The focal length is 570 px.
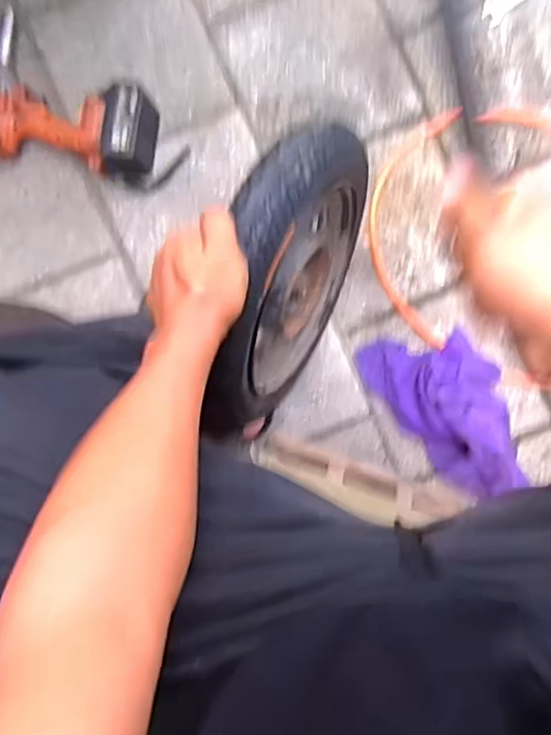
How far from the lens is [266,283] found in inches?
21.09

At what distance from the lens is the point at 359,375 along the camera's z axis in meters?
0.86

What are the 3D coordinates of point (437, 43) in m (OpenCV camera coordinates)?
(0.243, -0.475, 0.832)

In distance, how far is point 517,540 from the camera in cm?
40.6

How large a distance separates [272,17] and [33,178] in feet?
1.40

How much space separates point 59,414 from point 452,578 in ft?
1.02

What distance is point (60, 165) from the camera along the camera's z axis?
0.89 meters

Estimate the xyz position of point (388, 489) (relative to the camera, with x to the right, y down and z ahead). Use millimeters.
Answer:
(166, 177, 803)

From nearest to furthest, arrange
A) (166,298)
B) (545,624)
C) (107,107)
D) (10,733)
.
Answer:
(10,733) → (545,624) → (166,298) → (107,107)

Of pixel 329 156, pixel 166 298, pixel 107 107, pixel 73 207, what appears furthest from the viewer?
pixel 73 207

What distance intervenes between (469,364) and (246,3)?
2.048 feet

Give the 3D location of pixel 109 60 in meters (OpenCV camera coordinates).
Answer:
(-0.231, -0.440, 0.872)

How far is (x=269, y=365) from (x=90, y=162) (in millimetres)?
391

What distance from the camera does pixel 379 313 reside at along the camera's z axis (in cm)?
84.6

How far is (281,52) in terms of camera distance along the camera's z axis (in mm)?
863

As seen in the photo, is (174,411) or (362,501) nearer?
(174,411)

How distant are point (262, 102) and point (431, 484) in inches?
24.53

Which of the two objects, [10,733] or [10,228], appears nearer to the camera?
[10,733]

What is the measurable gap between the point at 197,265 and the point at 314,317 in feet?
1.13

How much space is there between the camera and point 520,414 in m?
0.82

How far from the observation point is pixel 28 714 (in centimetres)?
24.1

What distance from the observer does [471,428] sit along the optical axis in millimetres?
792
